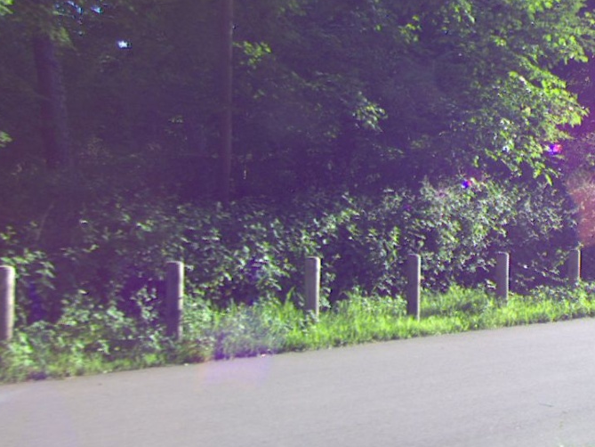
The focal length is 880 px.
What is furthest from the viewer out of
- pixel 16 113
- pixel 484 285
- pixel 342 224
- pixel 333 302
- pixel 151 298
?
pixel 16 113

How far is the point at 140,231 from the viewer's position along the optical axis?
31.2 ft

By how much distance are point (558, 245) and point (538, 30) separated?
10.9ft

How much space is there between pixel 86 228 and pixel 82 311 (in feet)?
3.90

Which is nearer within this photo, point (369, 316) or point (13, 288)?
point (13, 288)

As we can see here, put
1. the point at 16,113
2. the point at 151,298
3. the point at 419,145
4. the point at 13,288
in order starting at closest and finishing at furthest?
the point at 13,288 < the point at 151,298 < the point at 419,145 < the point at 16,113

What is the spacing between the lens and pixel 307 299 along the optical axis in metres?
9.72

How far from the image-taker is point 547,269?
44.6 ft

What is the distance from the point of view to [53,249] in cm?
956

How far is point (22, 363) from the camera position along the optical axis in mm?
7689

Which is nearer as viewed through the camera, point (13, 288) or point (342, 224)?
point (13, 288)

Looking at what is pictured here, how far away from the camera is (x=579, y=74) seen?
68.7 ft

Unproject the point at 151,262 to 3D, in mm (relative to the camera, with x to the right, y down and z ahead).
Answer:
(-1543, 398, 9599)

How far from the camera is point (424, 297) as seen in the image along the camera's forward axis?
1152 centimetres

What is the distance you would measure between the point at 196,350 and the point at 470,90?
7.26m

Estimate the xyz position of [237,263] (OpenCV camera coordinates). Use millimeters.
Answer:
(-656, 428, 10078)

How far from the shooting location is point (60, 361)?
790 cm

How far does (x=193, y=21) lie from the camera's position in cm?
1447

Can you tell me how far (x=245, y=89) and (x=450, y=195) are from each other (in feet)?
11.8

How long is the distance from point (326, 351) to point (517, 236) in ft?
18.6

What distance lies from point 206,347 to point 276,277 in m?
1.98

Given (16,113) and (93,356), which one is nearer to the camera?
(93,356)

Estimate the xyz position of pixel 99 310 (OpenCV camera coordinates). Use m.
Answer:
(-1.83, 0.78, 8.41)
